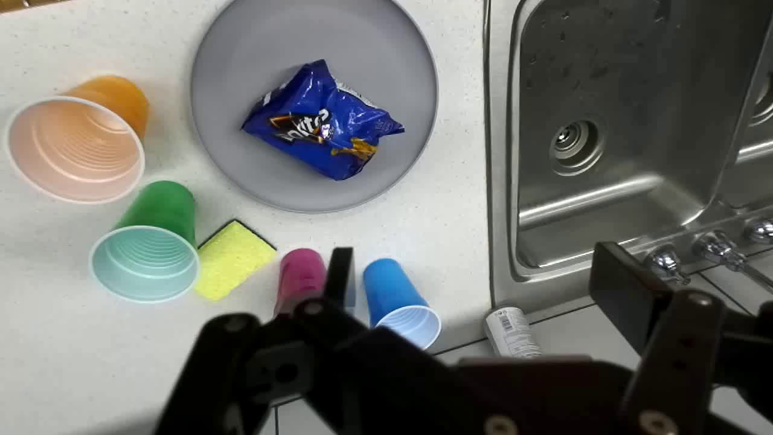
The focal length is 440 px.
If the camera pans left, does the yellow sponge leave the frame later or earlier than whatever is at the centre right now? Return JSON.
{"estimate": "later"}
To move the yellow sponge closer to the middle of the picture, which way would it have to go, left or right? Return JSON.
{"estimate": "right"}
